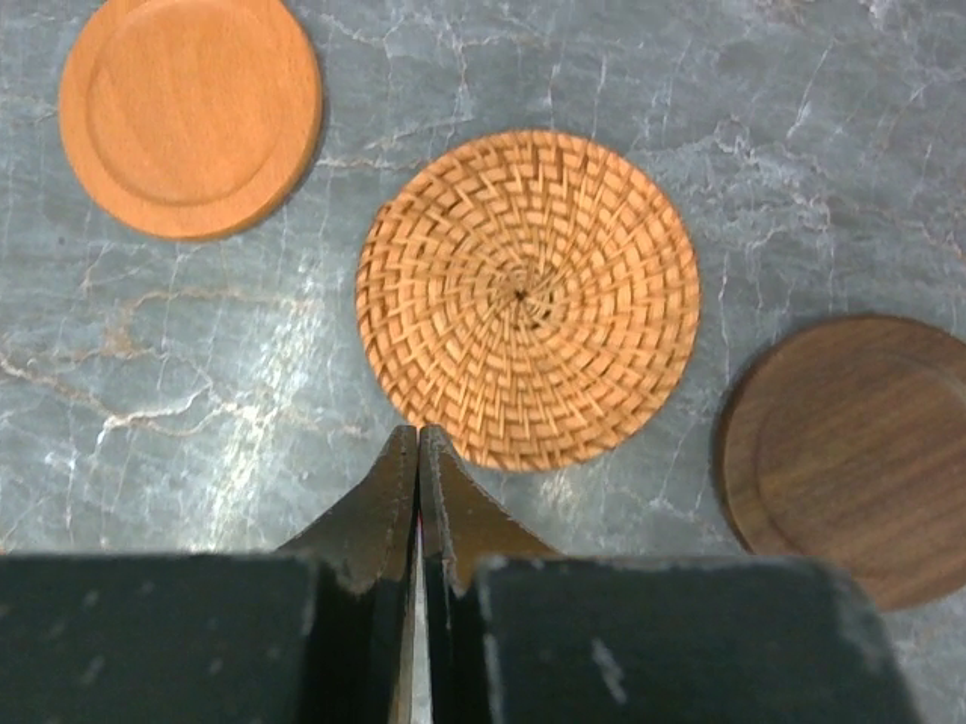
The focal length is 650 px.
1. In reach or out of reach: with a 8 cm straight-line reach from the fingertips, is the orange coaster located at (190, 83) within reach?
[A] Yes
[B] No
B
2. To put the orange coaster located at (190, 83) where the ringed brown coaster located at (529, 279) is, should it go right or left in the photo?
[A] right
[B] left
A
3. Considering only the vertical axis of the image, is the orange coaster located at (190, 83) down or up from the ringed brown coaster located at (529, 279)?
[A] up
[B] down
A
